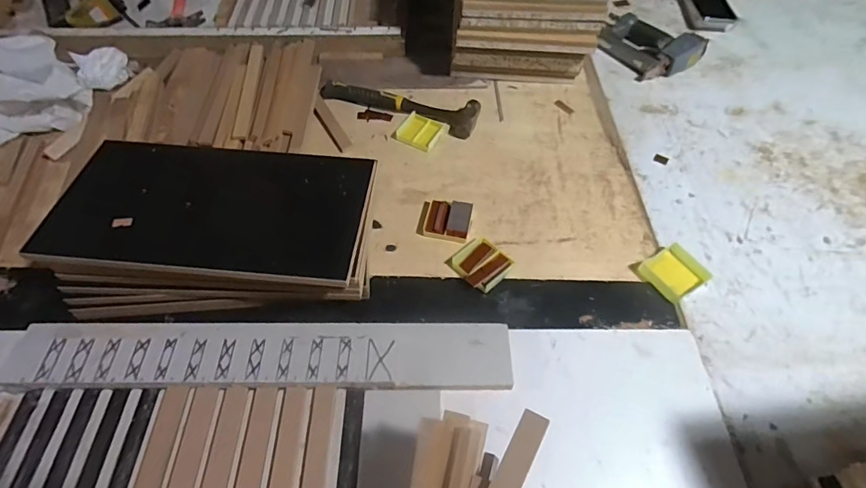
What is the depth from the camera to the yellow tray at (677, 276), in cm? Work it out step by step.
Edges: (635, 267), (711, 277)
Actual size across the view ≈ 10.3 cm
Size in the image = √((711 − 635)² + (277 − 267)²) = 77 px
Focal length ≈ 450 px
Distance = focal length × actual size ÷ size in the image = 450 × 10.3 ÷ 77 = 60.2 cm
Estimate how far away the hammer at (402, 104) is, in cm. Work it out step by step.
Edges: (319, 93), (479, 114)
Actual size across the view ≈ 28.2 cm
Size in the image = √((479 − 319)² + (114 − 93)²) = 161 px
Distance = focal length × actual size ÷ size in the image = 450 × 28.2 ÷ 161 = 78.8 cm
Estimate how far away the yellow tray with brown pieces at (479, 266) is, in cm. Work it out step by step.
Edges: (461, 247), (500, 281)
Actual size across the view ≈ 7.0 cm
Size in the image = √((500 − 461)² + (281 − 247)²) = 52 px
Distance = focal length × actual size ÷ size in the image = 450 × 7.0 ÷ 52 = 60.6 cm
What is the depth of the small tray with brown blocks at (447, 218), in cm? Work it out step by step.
Edges: (425, 215), (471, 223)
Actual size across the view ≈ 6.7 cm
Size in the image = √((471 − 425)² + (223 − 215)²) = 47 px
Distance = focal length × actual size ÷ size in the image = 450 × 6.7 ÷ 47 = 64.1 cm
